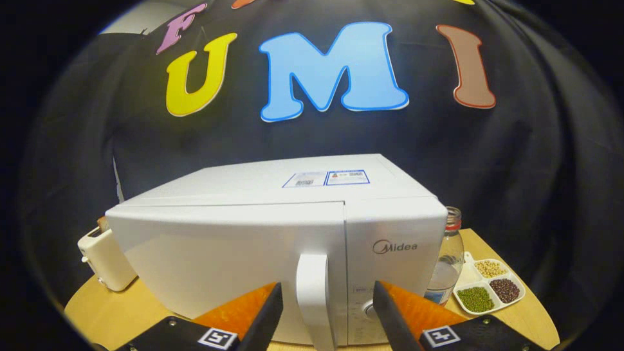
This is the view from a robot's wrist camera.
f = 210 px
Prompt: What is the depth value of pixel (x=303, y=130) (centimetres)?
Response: approx. 50.1 centimetres

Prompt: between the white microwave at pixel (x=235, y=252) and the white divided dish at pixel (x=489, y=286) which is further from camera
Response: the white divided dish

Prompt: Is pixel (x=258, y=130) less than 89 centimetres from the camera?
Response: yes

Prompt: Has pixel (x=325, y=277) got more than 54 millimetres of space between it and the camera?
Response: yes

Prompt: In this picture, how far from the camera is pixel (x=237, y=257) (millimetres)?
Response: approx. 133 millimetres

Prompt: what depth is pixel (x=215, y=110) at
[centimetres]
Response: approx. 53.9 centimetres

